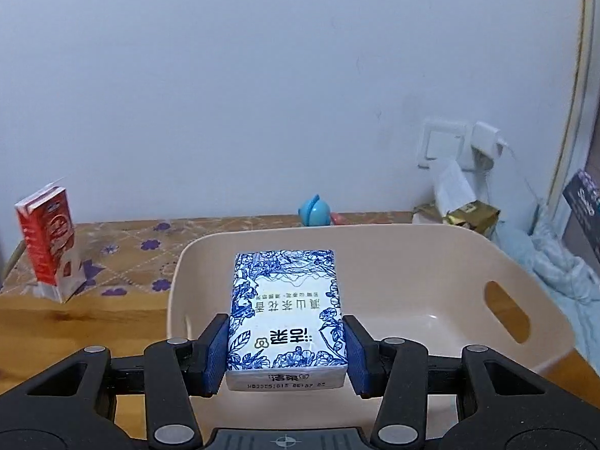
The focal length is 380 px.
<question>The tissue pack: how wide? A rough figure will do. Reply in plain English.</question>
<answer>My estimate is 0.04 m.</answer>
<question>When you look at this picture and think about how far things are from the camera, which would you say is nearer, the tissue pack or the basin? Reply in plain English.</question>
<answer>Should be the tissue pack.</answer>
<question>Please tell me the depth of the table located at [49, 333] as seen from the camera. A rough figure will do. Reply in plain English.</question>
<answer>I'd estimate 0.35 m.</answer>
